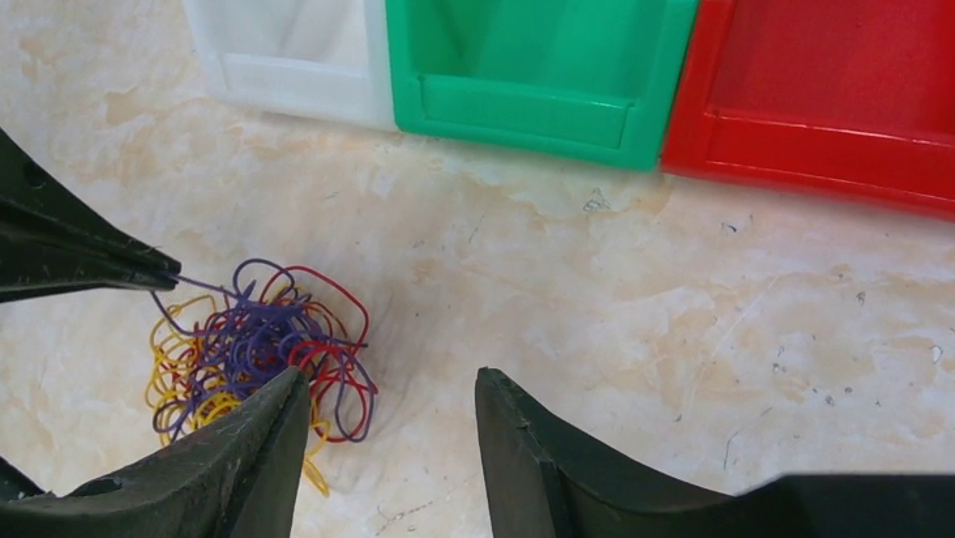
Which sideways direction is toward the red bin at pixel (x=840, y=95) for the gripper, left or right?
right
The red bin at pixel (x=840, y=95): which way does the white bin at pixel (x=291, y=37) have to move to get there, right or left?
right
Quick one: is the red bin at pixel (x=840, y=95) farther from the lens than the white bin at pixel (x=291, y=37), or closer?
closer
